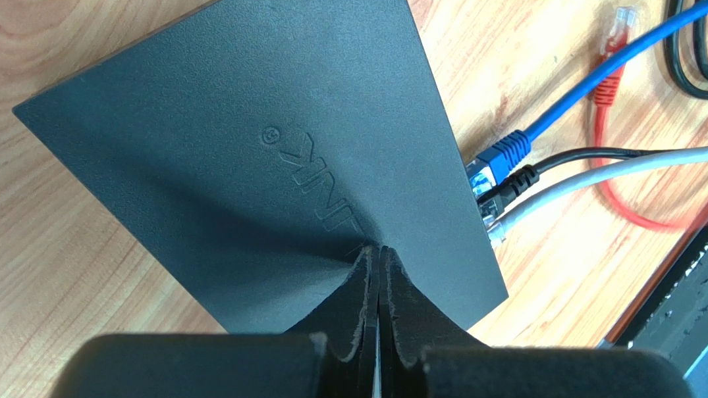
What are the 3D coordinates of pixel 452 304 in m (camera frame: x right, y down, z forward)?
(0.042, 0.045, 0.177)

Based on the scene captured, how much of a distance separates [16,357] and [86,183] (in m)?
0.08

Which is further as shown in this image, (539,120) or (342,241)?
(539,120)

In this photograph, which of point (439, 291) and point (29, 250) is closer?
point (29, 250)

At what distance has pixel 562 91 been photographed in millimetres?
192

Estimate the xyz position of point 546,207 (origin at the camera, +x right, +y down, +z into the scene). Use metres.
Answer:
(0.101, 0.005, 0.218)

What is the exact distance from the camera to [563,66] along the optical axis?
188 mm

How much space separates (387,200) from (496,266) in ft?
0.22

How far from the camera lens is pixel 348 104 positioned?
0.417 feet

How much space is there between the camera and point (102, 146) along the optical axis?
0.351ft

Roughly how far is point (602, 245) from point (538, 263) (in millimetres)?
54

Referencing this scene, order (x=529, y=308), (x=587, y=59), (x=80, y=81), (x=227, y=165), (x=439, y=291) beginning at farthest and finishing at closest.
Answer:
(x=529, y=308)
(x=587, y=59)
(x=439, y=291)
(x=227, y=165)
(x=80, y=81)

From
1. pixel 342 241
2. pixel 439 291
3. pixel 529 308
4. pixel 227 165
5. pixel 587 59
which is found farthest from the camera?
pixel 529 308

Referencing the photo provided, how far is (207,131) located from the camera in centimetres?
11.5

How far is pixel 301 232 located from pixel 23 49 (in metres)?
0.09

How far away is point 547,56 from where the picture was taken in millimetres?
182

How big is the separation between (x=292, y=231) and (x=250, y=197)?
1.8cm

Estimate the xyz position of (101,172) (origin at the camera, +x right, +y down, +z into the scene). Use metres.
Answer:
(-0.062, -0.007, 0.109)

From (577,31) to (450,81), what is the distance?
6.9 cm

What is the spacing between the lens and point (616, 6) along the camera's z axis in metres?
0.19

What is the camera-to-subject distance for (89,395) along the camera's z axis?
0.03m

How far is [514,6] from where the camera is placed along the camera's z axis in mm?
166

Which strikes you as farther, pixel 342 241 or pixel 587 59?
pixel 587 59
